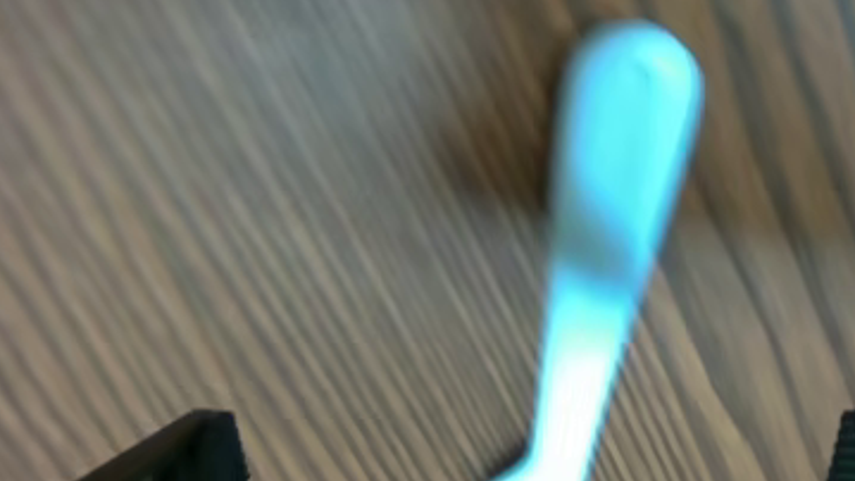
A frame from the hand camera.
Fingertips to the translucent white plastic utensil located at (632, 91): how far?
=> approximately 6.3 centimeters
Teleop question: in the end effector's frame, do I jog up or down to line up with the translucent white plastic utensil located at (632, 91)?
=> up
